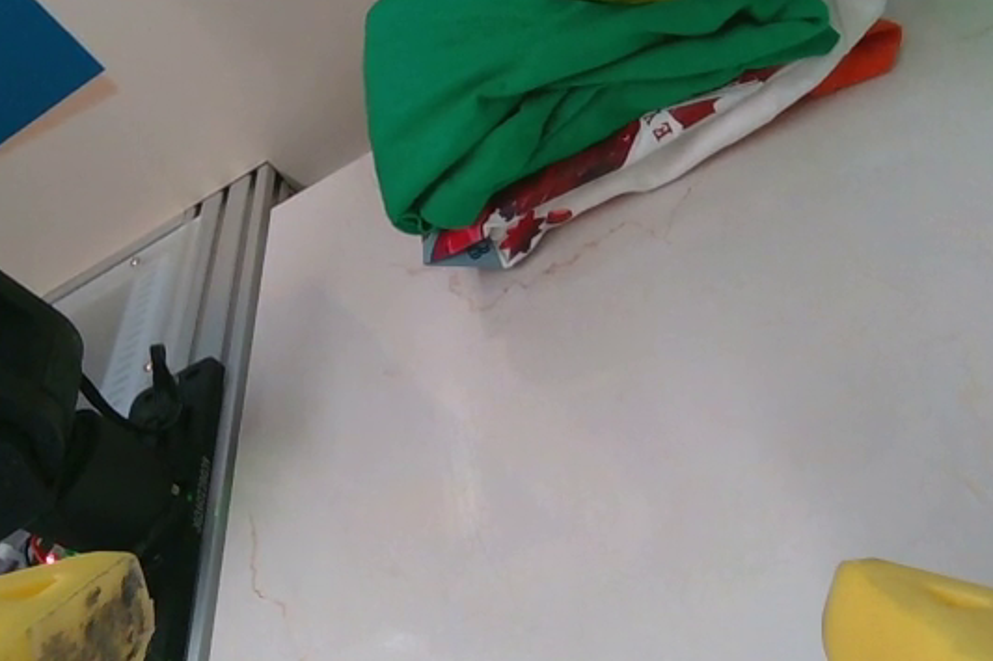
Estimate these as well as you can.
Query: what sideways move puts the gripper in line with the metal rail @ (x=231, y=362)?
Result: left 15.3cm
Query: what sideways move puts the gripper in line with the green t-shirt @ (x=535, y=60)?
Result: right 2.0cm
Query: Up or down in my own frame, to aim at the green t-shirt @ (x=535, y=60)?
Result: up
